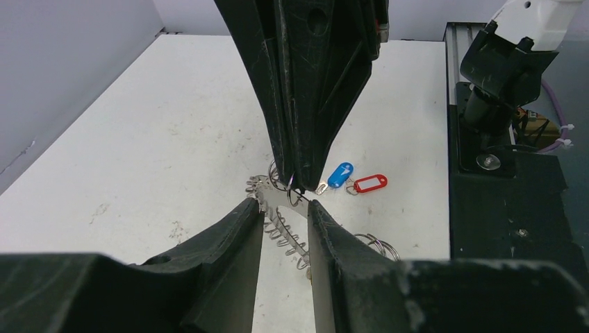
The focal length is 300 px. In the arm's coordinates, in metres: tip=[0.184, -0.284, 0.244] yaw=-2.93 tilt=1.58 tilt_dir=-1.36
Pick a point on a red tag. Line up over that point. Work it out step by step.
Red tag: at (375, 182)
Spot straight below the gripper: (313, 320)
Error right in the image ≈ 0.093 m
Error up in the image ≈ 0.176 m
Image right, in the arm's axes = (cos(yaw), sin(yaw)) = (cos(-2.93), sin(-2.93)) = (-0.978, -0.210)
Image up, in the arm's axes = (-sin(yaw), cos(yaw)) = (0.210, -0.978)
Move = error right × image right + error up × image up = 0.093 × (-0.978, -0.210) + 0.176 × (0.210, -0.978) = (-0.054, -0.192) m
Target = tip + move = (0.184, -0.284) + (-0.054, -0.192) = (0.130, -0.476) m
Length of the move = √((-0.054)² + (-0.192)²) = 0.199 m
Lined up already (within 0.02 m)? 0.199 ≥ 0.02, so no
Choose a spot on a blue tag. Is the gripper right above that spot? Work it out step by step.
Blue tag: at (336, 180)
Spot straight below the gripper: (313, 320)
Error right in the image ≈ 0.038 m
Error up in the image ≈ 0.182 m
Image right, in the arm's axes = (cos(yaw), sin(yaw)) = (cos(-2.93), sin(-2.93)) = (-0.978, -0.210)
Image up, in the arm's axes = (-sin(yaw), cos(yaw)) = (0.210, -0.978)
Move = error right × image right + error up × image up = 0.038 × (-0.978, -0.210) + 0.182 × (0.210, -0.978) = (0.001, -0.186) m
Target = tip + move = (0.184, -0.284) + (0.001, -0.186) = (0.185, -0.470) m
Length of the move = √(0.001² + (-0.186)²) = 0.186 m
Lined up (within 0.02 m)? 0.186 ≥ 0.02, so no
